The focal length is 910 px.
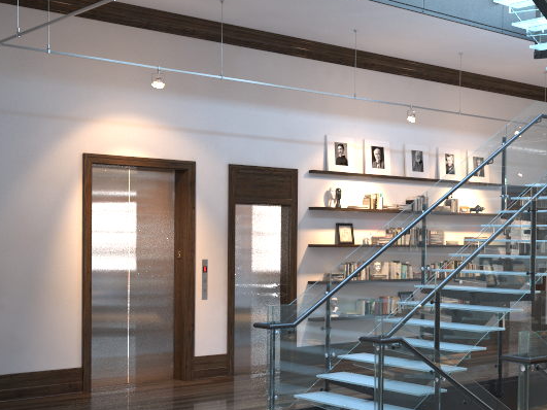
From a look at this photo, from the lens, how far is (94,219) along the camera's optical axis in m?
10.9

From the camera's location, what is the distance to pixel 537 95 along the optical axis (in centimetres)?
1555

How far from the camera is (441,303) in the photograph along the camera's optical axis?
842cm

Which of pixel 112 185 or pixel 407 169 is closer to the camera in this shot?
pixel 112 185

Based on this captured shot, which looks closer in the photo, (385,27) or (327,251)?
(385,27)

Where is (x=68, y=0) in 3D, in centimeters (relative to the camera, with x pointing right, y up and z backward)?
(-221, 221, -1034)

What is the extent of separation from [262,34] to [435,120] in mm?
3521

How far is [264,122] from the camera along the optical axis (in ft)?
39.5

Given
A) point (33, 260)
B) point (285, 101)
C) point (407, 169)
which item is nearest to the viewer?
point (33, 260)

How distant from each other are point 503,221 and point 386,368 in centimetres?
214

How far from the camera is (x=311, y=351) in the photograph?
9386 mm

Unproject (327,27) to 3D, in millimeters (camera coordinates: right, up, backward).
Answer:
(675, 2205, -11505)

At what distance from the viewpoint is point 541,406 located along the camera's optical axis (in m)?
6.69

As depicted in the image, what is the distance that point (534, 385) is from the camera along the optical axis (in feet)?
21.8

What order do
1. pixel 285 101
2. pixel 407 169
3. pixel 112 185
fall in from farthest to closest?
1. pixel 407 169
2. pixel 285 101
3. pixel 112 185

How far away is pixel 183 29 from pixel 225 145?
1491mm

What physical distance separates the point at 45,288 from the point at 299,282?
3.55 metres

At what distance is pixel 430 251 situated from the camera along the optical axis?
1050 centimetres

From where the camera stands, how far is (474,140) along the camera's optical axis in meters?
14.6

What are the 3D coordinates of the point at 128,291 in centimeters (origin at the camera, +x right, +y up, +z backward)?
(-173, -104, -1111)

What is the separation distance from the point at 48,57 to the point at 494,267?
5302mm

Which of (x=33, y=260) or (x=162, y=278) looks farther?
(x=162, y=278)

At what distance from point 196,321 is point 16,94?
339cm
